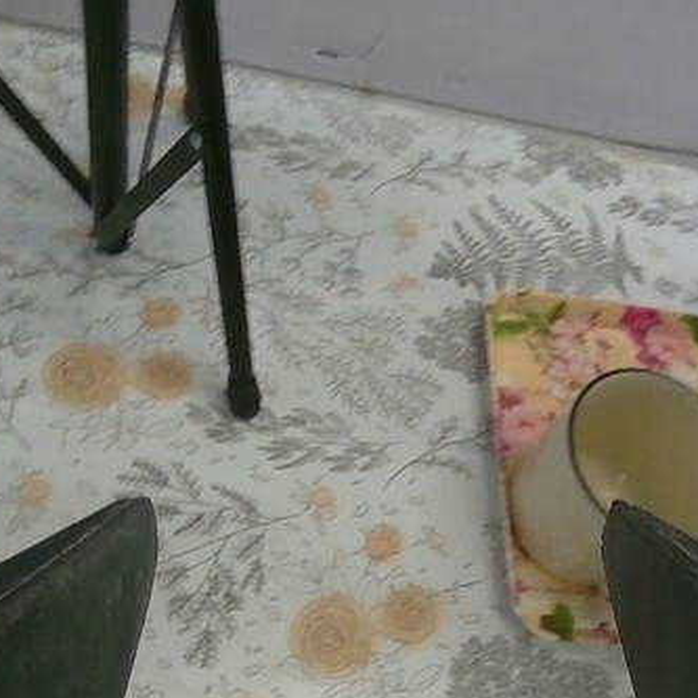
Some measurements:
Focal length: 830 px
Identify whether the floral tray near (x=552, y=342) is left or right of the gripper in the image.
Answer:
right
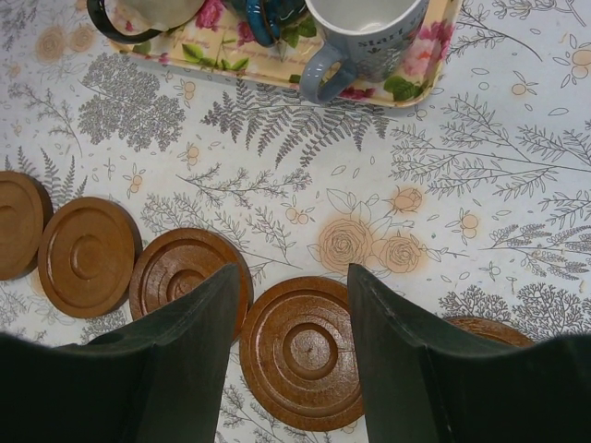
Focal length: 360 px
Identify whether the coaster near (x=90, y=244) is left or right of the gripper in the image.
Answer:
left
